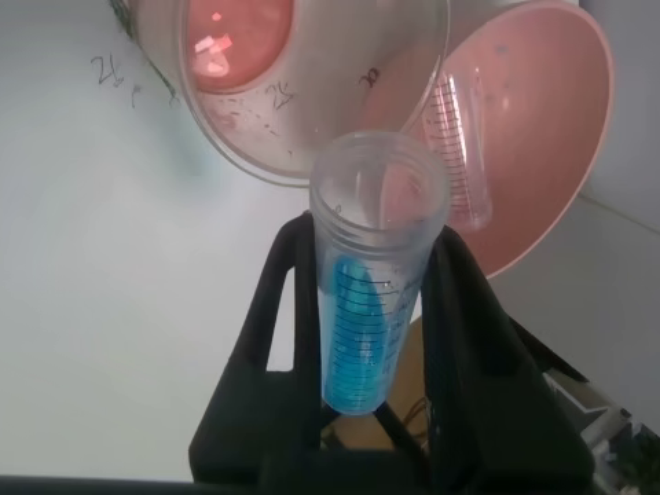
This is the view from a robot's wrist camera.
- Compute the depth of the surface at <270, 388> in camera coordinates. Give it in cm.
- 7.7 cm.
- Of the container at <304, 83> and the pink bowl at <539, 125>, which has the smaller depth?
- The container.
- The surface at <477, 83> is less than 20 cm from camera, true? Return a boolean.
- False
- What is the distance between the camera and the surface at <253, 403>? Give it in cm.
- 7.4 cm.
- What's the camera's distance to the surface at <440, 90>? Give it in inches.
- 9.4 in.
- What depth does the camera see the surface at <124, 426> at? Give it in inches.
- 11.7 in.
